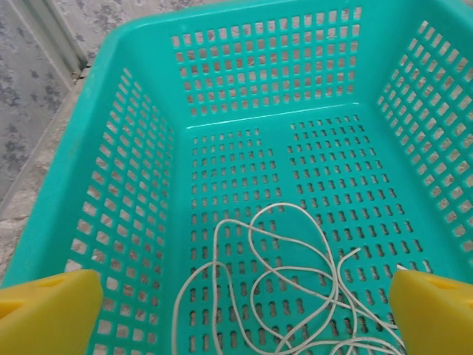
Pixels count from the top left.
Along the tool axis, the teal basket seen at (266, 59) sits beyond the tool tip by 21.7 centimetres.
Centering the tool tip on the teal basket seen at (266, 59) calls for a sideways translation of 2.0 centimetres right.
